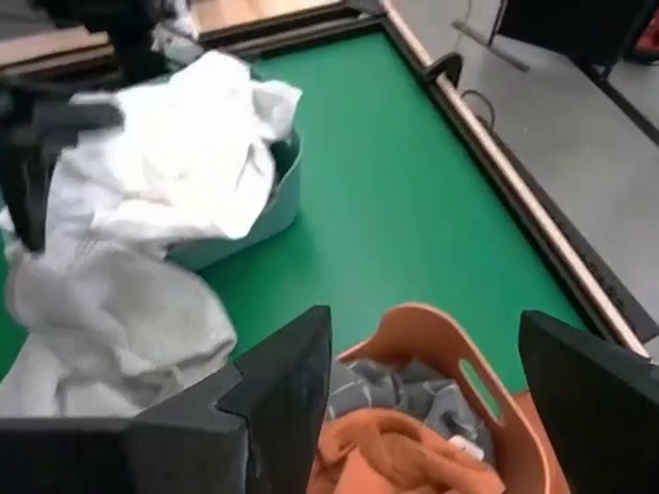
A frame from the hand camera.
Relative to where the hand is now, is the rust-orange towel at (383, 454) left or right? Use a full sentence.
With respect to the fingers, the rust-orange towel at (383, 454) is located on the left.
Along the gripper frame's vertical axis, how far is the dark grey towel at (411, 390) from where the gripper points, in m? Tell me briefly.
It's 0.191 m down.
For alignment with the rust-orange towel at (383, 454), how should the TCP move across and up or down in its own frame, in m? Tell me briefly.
You'd move 0.015 m to the left and 0.200 m down.
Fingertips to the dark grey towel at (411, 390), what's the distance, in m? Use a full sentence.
From the fingertips, the distance to the dark grey towel at (411, 390) comes to 0.292 m.
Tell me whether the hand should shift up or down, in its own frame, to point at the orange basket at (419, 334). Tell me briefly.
Move down.
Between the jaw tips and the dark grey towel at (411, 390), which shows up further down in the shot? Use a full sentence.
In the shot, the dark grey towel at (411, 390) appears further down.
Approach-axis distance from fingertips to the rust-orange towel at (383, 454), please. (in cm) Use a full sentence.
The axial distance from the jaws to the rust-orange towel at (383, 454) is 15.9 cm.
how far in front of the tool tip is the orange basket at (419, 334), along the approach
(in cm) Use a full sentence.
Along where the gripper points, the separation between its tips and the orange basket at (419, 334) is 25.0 cm.
